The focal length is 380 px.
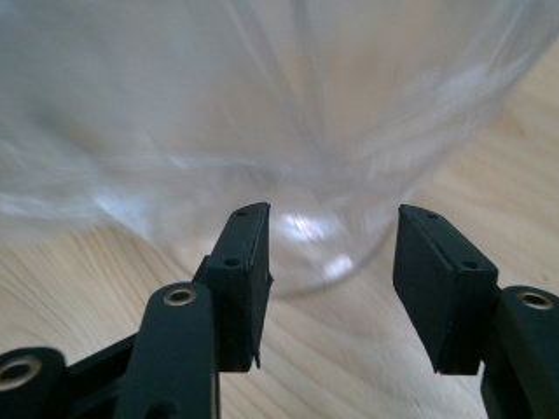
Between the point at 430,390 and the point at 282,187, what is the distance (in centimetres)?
12.4

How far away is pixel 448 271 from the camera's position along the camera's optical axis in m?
0.070

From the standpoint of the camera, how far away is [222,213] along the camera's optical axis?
0.213m

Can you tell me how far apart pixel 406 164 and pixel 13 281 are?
224 mm

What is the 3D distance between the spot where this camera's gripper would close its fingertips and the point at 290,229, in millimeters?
94

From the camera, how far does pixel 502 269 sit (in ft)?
0.593

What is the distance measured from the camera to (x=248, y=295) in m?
0.073

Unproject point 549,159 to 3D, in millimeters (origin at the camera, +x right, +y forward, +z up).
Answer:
(162, 218, 30)

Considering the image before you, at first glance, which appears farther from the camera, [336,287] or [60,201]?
[60,201]

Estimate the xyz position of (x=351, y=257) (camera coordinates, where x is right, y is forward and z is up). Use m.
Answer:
(0.037, 0.192, -0.025)

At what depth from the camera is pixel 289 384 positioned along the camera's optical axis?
0.160 meters

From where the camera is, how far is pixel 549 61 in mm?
272

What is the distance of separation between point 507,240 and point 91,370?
0.196 metres

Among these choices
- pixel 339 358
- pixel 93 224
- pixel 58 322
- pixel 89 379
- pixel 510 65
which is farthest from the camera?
pixel 510 65

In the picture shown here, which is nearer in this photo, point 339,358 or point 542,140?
point 339,358

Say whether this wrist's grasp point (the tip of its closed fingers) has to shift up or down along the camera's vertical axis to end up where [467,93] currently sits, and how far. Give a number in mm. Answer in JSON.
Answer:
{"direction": "up", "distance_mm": 89}

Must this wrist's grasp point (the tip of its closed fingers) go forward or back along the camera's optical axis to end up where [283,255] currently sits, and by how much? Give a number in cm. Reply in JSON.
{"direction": "forward", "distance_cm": 8.5}

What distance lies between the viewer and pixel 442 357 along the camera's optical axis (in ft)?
0.242

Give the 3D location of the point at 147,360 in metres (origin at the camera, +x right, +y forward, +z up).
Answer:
(-0.018, 0.054, -0.021)

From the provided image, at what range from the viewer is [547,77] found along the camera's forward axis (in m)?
0.262

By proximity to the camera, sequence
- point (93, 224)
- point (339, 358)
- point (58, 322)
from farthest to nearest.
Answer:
point (93, 224)
point (58, 322)
point (339, 358)

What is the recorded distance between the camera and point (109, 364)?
6.6 centimetres

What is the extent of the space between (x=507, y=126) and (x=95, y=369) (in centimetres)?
26.1

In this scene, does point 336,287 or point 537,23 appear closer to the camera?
point 336,287

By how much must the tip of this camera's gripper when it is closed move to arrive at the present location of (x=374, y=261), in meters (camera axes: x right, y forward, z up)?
(0.034, 0.079, -0.018)

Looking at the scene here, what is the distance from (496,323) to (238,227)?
5.6cm

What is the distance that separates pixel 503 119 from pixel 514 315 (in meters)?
0.225
